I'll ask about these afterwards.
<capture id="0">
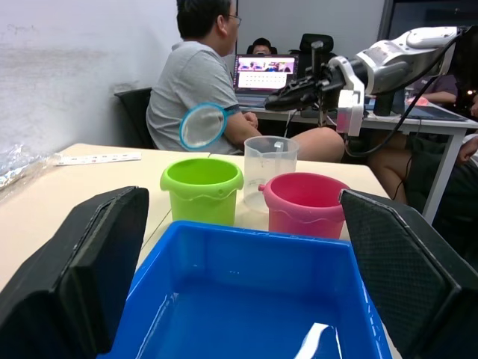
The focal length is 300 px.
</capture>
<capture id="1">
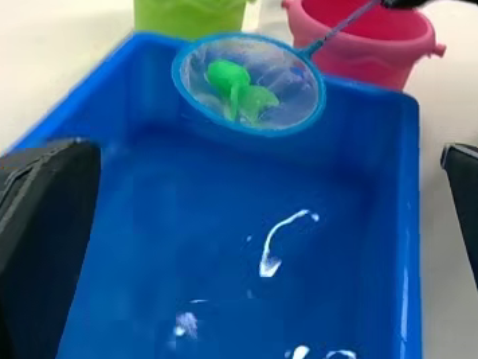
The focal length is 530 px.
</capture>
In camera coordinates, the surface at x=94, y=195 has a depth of 100 millimetres.
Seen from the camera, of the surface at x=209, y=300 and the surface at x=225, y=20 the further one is the surface at x=225, y=20.
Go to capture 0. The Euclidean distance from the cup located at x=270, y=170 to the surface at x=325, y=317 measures 254 millimetres.
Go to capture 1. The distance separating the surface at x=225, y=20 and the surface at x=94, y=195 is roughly 368 millimetres.
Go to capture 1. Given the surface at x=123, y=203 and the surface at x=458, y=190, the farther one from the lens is the surface at x=123, y=203.
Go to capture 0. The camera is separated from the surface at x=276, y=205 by 366 millimetres.
